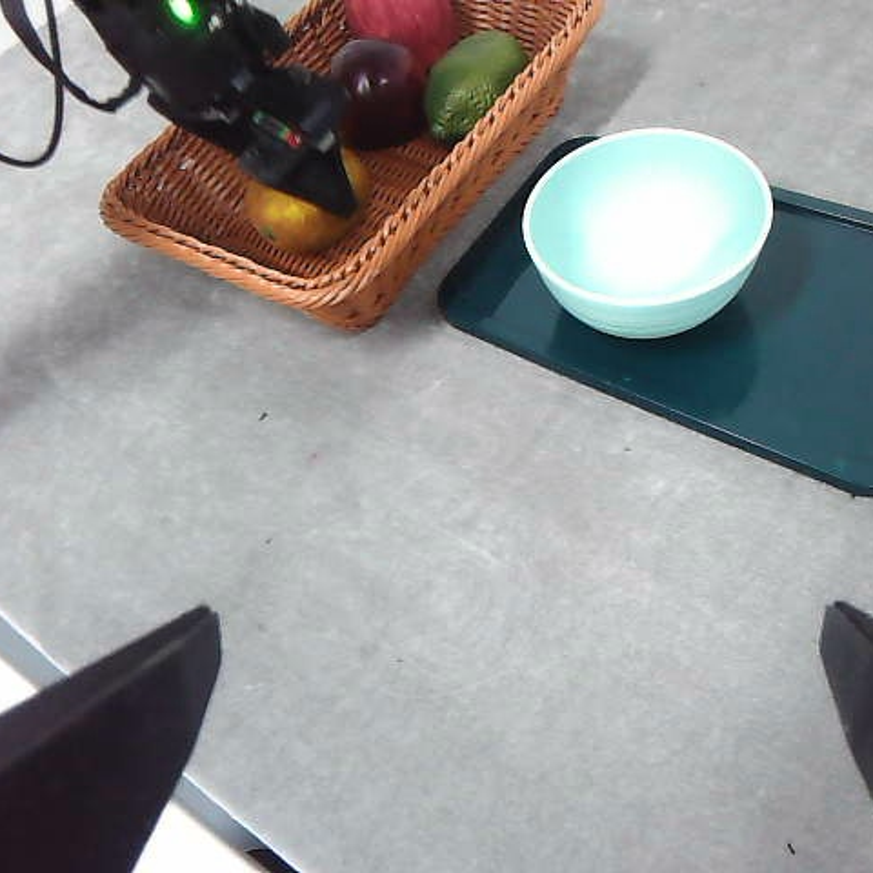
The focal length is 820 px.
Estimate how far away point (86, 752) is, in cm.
9.1
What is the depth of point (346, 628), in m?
0.367
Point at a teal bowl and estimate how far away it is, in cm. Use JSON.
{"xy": [648, 222], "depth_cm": 44.9}
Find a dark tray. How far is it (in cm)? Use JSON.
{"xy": [839, 359], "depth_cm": 40.1}
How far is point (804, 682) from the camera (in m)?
0.326
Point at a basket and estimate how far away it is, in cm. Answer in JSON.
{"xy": [175, 199], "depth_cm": 50.1}
